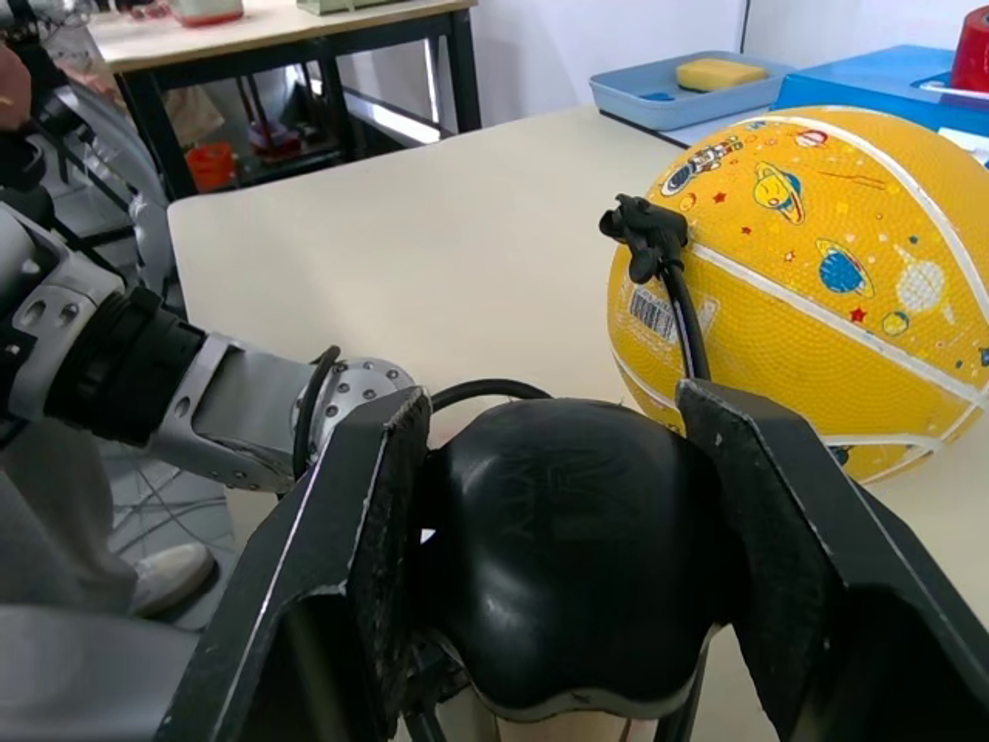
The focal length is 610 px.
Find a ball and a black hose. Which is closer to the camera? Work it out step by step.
Ball: at (836, 258), depth ≈ 20.7 cm
Black hose: at (303, 425), depth ≈ 24.6 cm
Compare the depths: 20.7 < 24.6
Closer to the camera: ball
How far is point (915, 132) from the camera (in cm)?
22.5
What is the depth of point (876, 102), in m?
0.473
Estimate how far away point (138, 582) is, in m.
1.001
